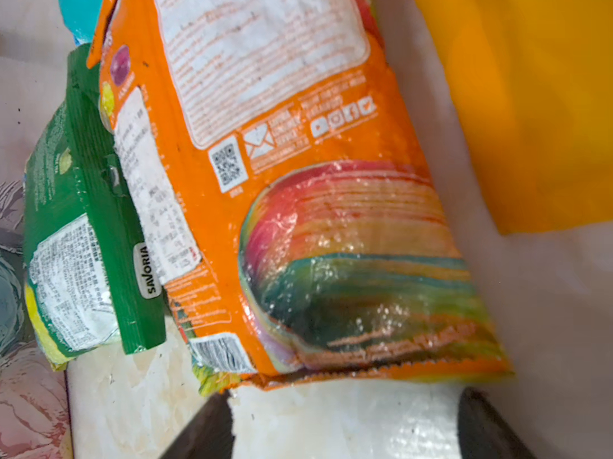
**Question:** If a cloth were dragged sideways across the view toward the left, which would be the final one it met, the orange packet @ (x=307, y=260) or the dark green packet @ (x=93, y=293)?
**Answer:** The dark green packet

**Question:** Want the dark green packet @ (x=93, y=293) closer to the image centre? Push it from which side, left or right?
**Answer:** Left

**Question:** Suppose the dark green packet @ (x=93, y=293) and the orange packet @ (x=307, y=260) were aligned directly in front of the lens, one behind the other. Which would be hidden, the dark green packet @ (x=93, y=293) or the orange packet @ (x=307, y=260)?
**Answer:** The dark green packet

